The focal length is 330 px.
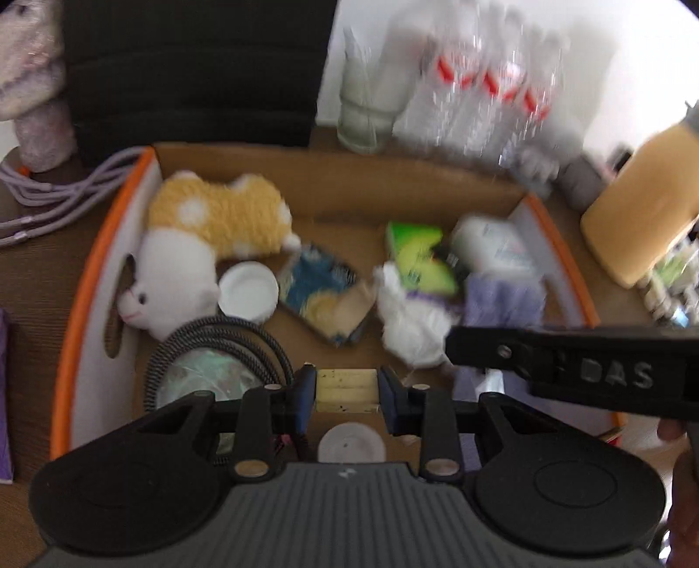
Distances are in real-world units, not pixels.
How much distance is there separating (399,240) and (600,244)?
1.107 ft

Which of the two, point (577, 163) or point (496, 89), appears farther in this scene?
point (577, 163)

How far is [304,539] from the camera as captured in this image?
1.57 inches

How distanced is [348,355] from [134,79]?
0.942ft

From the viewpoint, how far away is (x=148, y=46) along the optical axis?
0.549 ft

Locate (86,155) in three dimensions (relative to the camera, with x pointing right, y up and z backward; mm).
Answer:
(-263, 138, -228)

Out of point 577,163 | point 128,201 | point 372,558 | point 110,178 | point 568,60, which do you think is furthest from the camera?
point 577,163

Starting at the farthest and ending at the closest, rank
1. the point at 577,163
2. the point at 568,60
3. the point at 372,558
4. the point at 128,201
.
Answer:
the point at 577,163 > the point at 568,60 > the point at 128,201 > the point at 372,558

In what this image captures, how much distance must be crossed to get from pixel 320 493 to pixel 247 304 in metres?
0.161

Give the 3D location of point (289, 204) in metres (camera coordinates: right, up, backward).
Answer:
(-0.044, 0.067, -0.241)

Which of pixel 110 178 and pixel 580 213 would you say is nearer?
pixel 110 178

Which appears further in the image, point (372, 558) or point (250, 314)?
point (250, 314)

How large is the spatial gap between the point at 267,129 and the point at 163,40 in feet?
0.424

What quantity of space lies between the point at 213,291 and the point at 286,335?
0.060 meters

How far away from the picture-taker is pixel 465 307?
8.50 inches

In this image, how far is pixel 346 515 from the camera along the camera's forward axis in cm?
4.6

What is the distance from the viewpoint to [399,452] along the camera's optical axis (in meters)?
0.186

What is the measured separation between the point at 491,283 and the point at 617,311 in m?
0.285

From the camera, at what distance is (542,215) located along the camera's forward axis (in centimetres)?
25.0

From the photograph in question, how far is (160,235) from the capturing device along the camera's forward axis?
0.171 m

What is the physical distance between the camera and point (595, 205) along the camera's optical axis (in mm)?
371

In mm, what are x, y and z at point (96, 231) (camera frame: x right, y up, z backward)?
(-218, 53, -218)

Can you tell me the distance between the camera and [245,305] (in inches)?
7.82
